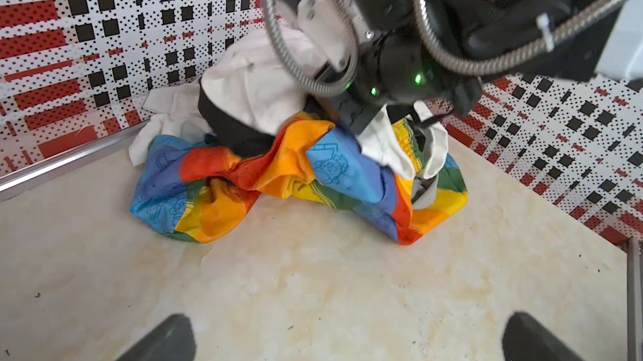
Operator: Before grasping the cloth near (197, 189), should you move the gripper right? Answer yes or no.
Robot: no
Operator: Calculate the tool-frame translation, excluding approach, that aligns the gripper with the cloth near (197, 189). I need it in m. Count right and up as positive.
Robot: (-0.175, -0.130)
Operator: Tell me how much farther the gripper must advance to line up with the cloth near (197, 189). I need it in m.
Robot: 0.267
